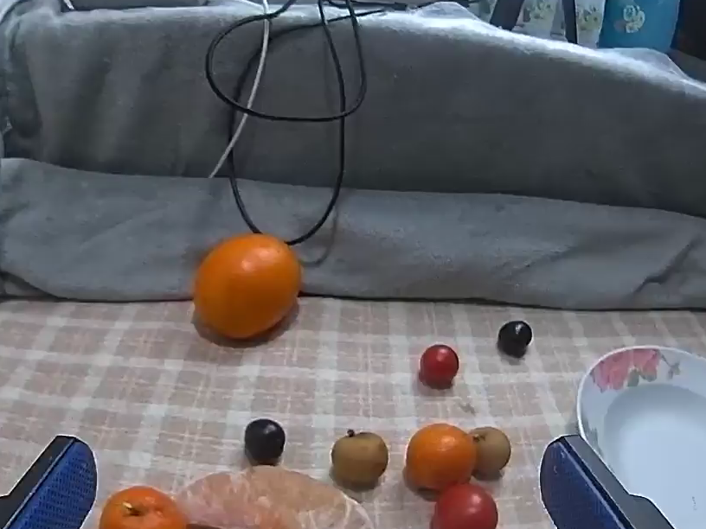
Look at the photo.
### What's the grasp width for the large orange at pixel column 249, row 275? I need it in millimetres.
Around 70 mm across.

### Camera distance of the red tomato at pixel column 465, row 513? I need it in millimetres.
It's 224 mm away.

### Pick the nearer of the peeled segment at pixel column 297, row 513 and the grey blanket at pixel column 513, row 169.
That would be the peeled segment.

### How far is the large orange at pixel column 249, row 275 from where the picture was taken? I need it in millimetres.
The large orange at pixel column 249, row 275 sits about 334 mm away.

